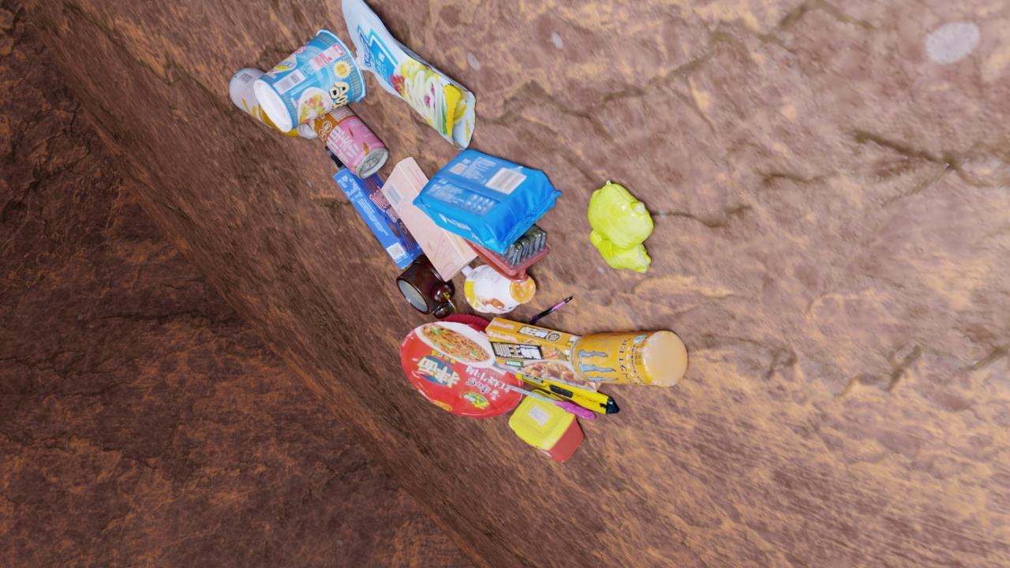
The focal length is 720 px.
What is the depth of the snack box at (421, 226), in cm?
96.5
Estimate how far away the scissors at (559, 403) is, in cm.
100.5
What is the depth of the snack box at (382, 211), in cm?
103.1
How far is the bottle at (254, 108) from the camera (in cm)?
107.9
